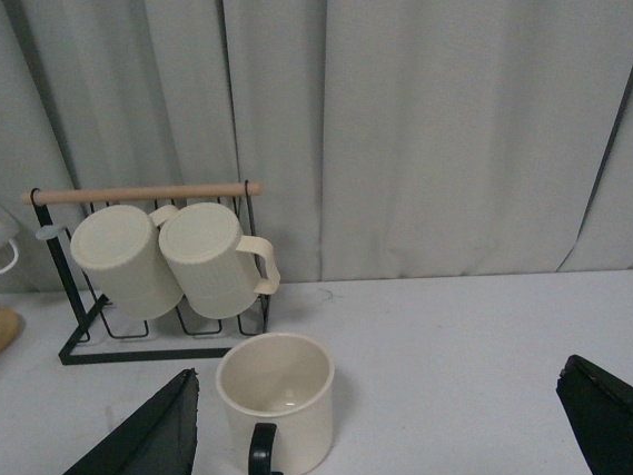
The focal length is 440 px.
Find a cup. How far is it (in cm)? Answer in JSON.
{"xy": [274, 378], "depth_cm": 41.7}
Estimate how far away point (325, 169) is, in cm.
51.3
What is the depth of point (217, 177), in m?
0.509
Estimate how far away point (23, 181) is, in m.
0.512
